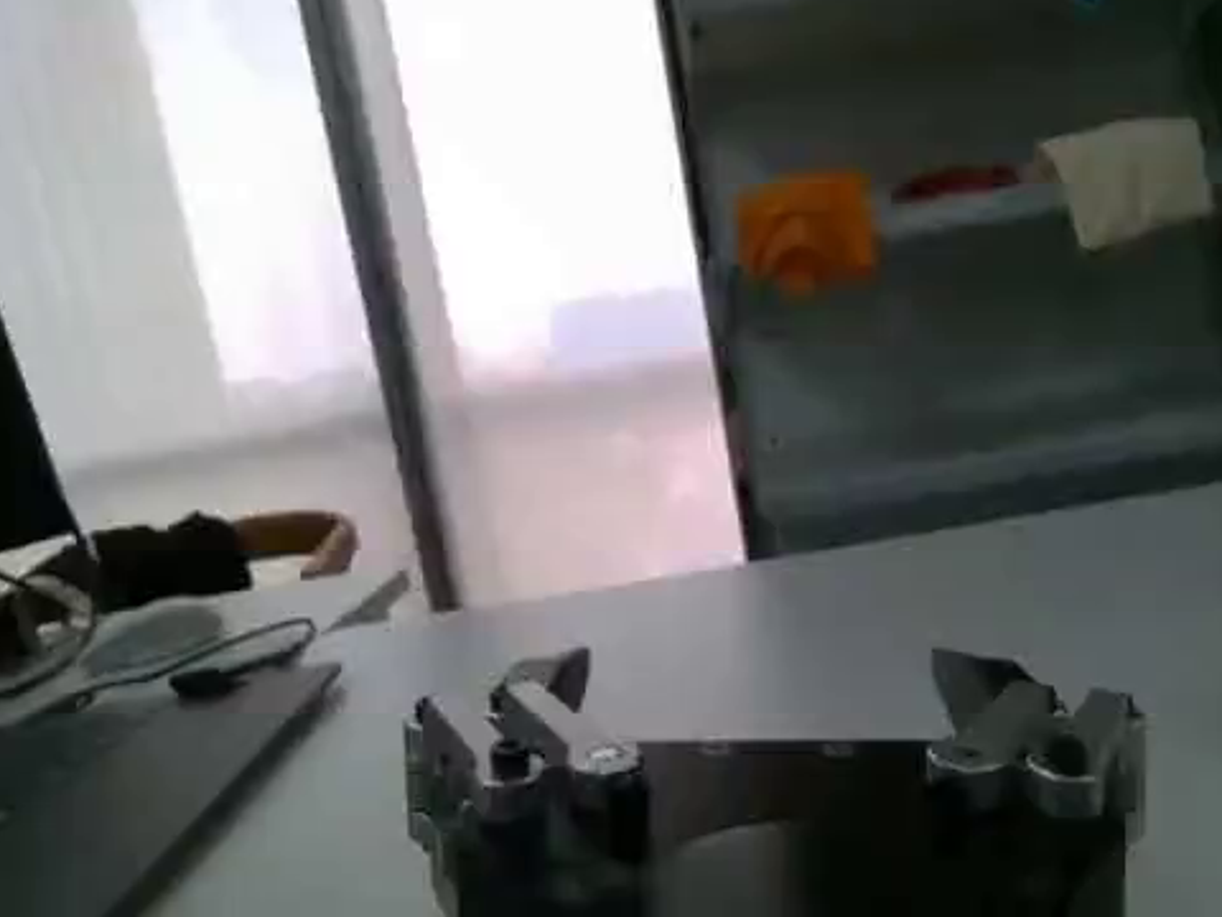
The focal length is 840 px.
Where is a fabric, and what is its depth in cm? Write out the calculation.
Position in the image: (1129, 166)
Edges: (1068, 195), (1204, 163)
Size in the image = sqrt((1204 - 1068)**2 + (195 - 163)**2) = 140 px
True size ~ 19.1 cm
Distance = focal length * true size / size in the image = 840 * 19.1 / 140 = 114.6 cm
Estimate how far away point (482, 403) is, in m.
1.80
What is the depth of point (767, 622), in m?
0.52
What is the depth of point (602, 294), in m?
1.74
